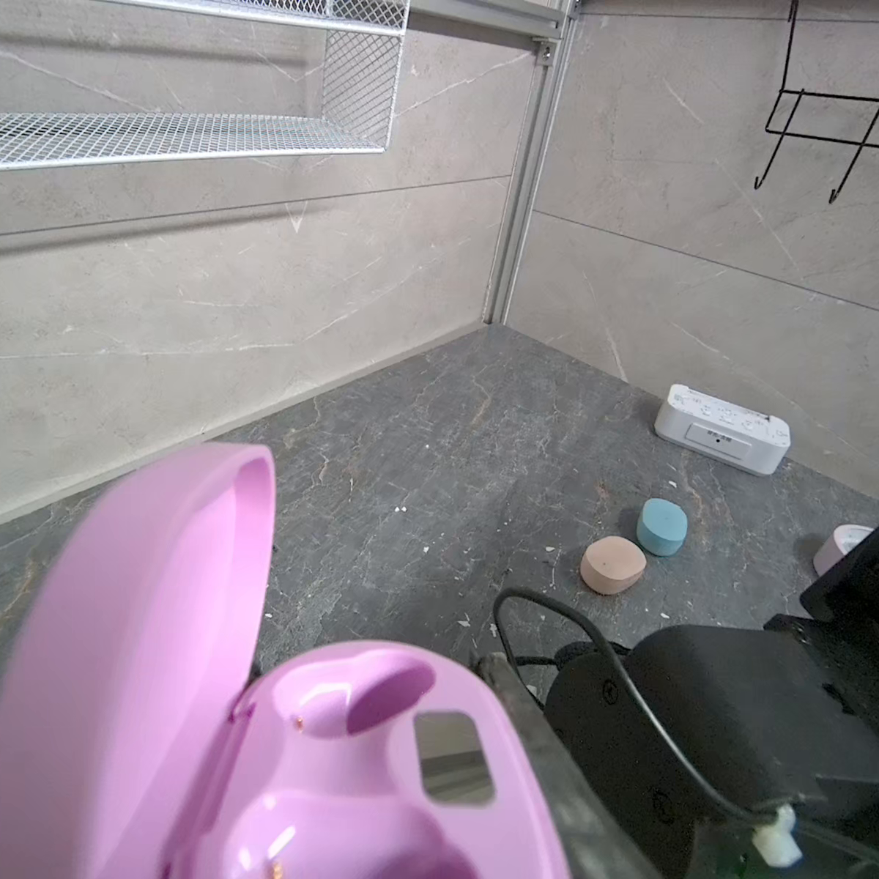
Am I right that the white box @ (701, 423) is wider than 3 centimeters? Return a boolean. true
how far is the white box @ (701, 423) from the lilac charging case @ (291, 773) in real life 70.1 centimeters
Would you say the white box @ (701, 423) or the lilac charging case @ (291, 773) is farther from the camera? the white box
